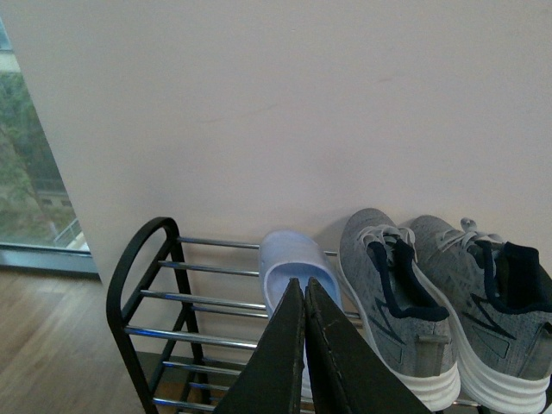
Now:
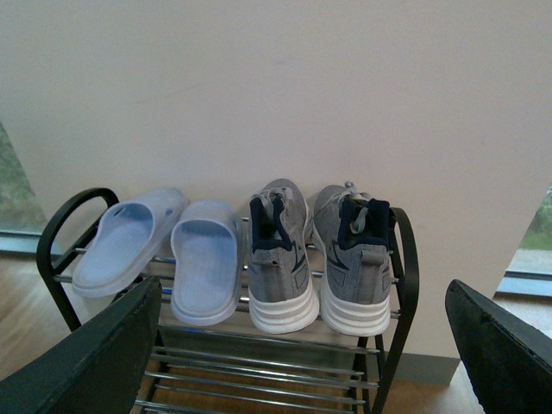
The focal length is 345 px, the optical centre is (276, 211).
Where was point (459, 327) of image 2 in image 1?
on the gripper
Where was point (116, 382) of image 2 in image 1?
on the gripper
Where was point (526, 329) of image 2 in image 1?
on the gripper
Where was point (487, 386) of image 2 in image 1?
on the gripper
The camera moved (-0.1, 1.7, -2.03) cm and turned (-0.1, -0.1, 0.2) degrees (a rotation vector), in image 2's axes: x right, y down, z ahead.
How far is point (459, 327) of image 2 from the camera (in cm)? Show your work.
Same point in image 1: it moves with the camera, so can't triangulate
Estimated depth ≈ 9.2 cm
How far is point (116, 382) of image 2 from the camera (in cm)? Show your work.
Same point in image 1: it moves with the camera, so can't triangulate
Estimated depth ≈ 7.7 cm
